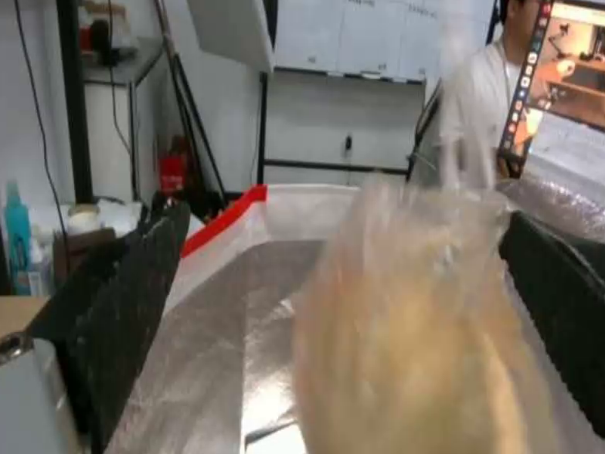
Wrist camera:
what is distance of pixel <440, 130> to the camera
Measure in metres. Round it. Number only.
1.78
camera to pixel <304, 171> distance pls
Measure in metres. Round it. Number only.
3.05
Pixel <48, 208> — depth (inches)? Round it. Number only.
39
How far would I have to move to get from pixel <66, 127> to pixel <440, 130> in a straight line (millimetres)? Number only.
1536
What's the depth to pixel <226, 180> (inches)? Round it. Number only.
118
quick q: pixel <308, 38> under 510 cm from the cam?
yes
